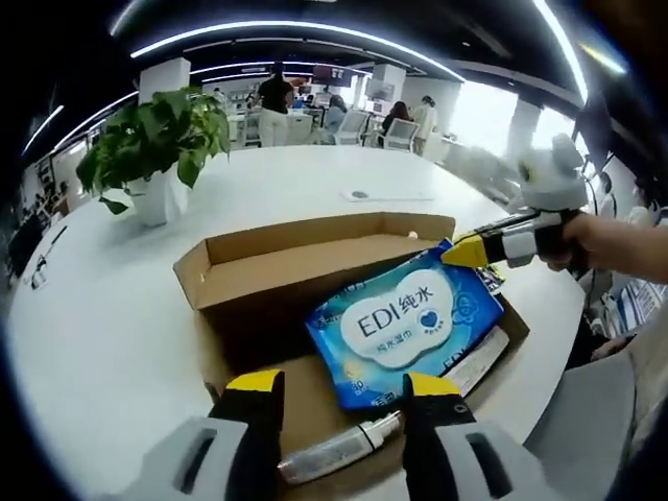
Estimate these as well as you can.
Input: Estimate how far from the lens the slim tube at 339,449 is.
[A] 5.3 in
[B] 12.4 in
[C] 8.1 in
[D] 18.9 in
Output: [A] 5.3 in
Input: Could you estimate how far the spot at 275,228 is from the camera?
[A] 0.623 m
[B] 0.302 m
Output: [B] 0.302 m
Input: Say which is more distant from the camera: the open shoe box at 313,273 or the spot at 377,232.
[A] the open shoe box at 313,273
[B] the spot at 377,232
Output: [B] the spot at 377,232
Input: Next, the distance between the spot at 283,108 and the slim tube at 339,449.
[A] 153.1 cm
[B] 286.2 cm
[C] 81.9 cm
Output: [B] 286.2 cm
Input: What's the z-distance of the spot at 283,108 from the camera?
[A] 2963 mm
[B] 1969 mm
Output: [B] 1969 mm
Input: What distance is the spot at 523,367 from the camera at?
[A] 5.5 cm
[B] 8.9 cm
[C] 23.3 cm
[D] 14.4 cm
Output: [C] 23.3 cm
